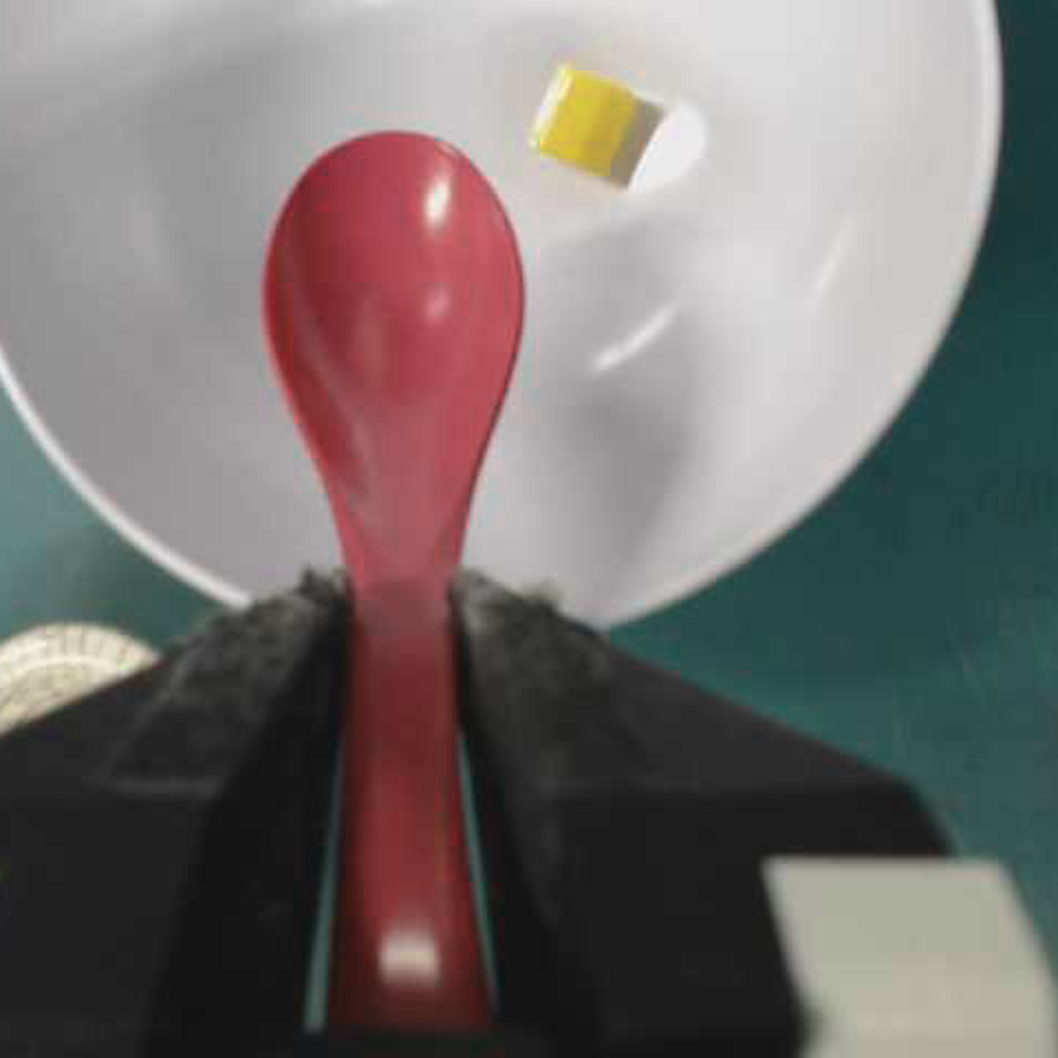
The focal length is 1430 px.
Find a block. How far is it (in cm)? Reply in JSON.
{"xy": [589, 122], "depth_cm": 25.5}
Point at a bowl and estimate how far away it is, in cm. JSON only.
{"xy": [785, 331], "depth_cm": 24.0}
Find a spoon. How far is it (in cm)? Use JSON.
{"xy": [389, 331], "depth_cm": 17.9}
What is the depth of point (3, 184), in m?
0.227
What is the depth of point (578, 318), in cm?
26.2
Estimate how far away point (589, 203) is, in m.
0.263
